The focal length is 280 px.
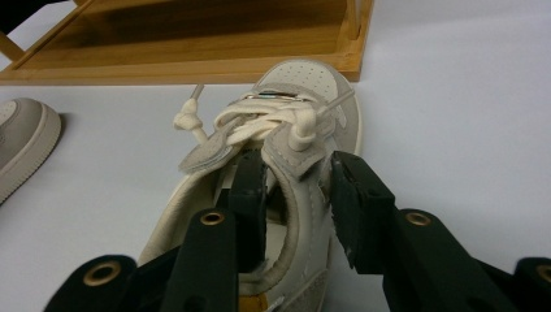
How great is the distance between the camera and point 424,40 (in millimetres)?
198

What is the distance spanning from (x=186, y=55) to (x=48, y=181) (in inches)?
6.26

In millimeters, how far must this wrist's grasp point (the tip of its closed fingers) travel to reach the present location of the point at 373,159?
64

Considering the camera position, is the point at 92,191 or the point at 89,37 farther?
the point at 89,37

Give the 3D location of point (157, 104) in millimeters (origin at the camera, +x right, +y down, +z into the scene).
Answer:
(-102, -44, 245)

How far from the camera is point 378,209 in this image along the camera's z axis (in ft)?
0.230

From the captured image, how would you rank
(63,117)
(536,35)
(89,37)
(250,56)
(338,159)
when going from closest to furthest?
1. (338,159)
2. (536,35)
3. (250,56)
4. (63,117)
5. (89,37)

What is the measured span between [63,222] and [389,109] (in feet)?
0.761

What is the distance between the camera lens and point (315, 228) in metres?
0.092

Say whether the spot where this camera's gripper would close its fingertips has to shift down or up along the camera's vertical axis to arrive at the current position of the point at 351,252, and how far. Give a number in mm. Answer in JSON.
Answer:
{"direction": "down", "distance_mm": 20}

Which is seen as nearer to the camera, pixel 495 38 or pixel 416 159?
pixel 416 159

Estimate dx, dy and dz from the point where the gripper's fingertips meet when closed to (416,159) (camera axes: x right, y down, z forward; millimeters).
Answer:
(67, -5, 38)

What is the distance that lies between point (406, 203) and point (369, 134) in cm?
4.7

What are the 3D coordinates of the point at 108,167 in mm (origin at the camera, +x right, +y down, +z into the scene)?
(-128, 9, 216)

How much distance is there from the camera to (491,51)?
176 mm

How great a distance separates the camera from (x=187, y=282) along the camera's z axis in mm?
50

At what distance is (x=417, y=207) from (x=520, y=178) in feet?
0.156

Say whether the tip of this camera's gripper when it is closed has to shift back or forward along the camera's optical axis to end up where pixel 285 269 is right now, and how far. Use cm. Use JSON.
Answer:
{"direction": "back", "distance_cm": 2.7}

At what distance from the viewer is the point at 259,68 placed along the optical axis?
21.8 centimetres

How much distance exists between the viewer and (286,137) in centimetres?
9.5

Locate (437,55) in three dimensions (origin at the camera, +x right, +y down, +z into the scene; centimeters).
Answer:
(10.8, -6.7, 18.7)

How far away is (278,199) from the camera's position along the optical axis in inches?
3.65

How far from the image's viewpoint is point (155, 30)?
0.324 m

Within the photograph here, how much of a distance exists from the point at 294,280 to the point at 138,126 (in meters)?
0.199

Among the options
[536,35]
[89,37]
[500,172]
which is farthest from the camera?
[89,37]

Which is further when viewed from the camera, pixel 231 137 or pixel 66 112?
pixel 66 112

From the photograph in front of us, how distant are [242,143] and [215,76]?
0.142 m
